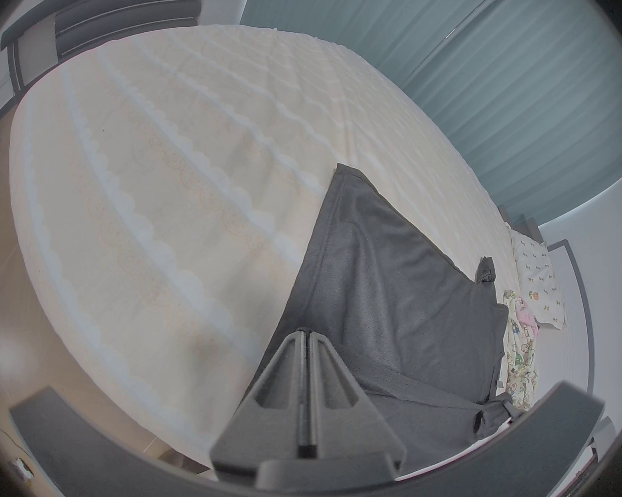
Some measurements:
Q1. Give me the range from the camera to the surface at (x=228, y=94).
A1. about 18.9 cm

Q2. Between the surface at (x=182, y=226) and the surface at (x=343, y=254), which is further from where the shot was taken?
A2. the surface at (x=343, y=254)

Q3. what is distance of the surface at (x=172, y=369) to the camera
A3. about 8.9 cm

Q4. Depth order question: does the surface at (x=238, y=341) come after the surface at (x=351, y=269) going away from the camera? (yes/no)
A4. no

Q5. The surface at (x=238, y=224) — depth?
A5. about 14.3 cm

